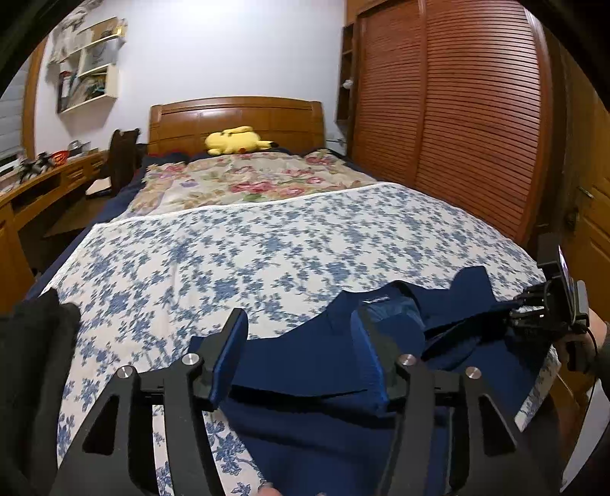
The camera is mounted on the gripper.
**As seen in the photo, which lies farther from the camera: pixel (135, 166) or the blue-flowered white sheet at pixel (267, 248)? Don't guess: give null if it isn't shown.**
pixel (135, 166)

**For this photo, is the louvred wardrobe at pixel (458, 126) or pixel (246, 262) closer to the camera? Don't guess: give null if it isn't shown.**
pixel (246, 262)

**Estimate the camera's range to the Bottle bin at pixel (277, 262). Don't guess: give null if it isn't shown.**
null

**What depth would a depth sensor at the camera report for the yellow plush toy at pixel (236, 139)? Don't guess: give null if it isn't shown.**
roughly 154.3 centimetres

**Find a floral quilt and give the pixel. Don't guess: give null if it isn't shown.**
(248, 179)

